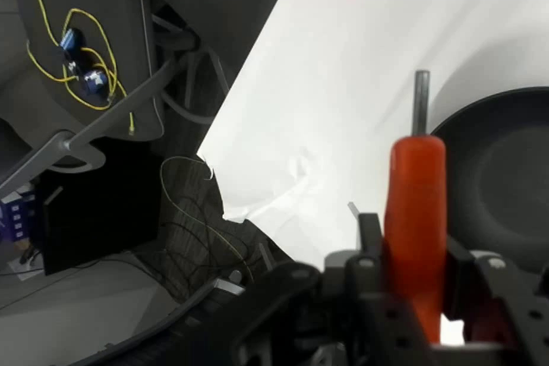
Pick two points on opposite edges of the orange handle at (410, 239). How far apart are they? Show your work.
Actual size ~ 2.0 cm
Endpoints: (384, 239), (445, 239)
Size in pixels = 445 - 384 = 61 px
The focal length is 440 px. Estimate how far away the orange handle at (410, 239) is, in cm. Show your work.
Depth = focal length * actual size / size in pixels = 440 * 2.0 / 61 = 14.4 cm
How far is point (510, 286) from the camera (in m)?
0.107
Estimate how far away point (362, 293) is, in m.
0.107
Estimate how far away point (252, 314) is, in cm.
10.2
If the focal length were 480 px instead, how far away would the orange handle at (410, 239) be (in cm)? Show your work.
Depth = focal length * actual size / size in pixels = 480 * 2.0 / 61 = 15.7 cm
